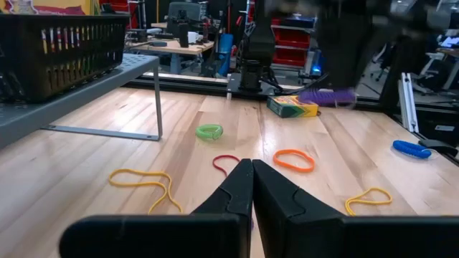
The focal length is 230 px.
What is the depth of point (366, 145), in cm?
43.7
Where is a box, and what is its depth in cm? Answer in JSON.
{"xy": [284, 104], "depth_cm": 52.2}
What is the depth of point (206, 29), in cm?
225.0
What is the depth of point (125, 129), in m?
0.419
